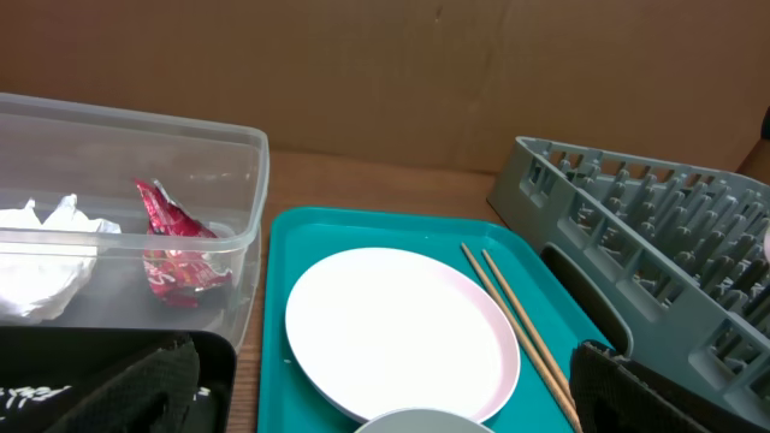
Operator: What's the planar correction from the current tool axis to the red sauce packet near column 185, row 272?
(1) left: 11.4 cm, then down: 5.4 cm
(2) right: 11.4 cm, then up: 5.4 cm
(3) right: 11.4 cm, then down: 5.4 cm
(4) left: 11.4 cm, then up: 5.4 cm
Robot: 1
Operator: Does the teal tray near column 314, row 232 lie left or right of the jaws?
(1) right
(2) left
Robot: 2
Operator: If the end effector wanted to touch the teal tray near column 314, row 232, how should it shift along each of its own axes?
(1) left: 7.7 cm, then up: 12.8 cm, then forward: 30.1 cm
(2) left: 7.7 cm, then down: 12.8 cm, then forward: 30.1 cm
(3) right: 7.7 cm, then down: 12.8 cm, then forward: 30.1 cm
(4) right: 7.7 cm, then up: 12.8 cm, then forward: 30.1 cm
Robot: 2
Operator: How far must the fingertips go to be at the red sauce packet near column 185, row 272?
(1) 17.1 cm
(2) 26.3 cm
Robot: 1
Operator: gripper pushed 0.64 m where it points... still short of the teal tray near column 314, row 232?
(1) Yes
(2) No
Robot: 2
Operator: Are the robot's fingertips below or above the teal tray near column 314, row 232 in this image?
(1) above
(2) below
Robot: 2
